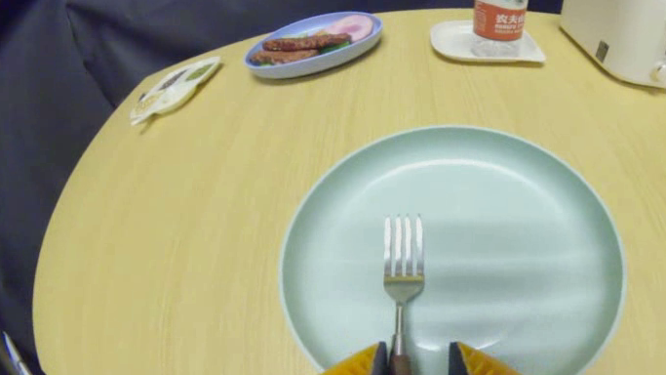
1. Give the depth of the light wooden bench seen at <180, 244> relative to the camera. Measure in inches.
Depth: 9.5 inches.
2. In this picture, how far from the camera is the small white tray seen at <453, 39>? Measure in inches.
The camera is 14.2 inches from the small white tray seen at <453, 39>.
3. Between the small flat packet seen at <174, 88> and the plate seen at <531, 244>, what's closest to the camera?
The plate sits closer.
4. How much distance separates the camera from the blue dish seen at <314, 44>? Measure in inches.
Somewhere near 14.9 inches.
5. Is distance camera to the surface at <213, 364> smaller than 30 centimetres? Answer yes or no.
Yes
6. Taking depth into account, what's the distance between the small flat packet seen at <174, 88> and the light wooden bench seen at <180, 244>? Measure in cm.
Just about 36.0 centimetres.
